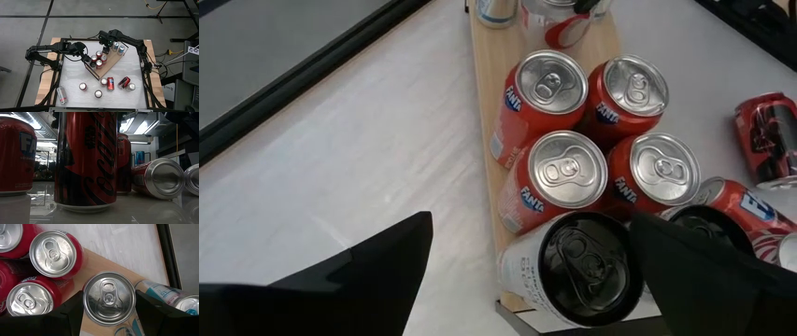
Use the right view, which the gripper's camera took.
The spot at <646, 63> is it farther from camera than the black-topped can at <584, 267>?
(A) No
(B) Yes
B

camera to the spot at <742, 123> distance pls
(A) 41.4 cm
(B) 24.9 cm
A

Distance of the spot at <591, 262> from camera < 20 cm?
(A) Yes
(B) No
A

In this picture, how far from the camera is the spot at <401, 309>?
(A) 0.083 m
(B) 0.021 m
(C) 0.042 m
A

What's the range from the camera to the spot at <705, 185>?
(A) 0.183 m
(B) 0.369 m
B

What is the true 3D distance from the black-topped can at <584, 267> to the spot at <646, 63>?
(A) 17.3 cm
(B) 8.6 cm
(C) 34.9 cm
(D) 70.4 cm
A

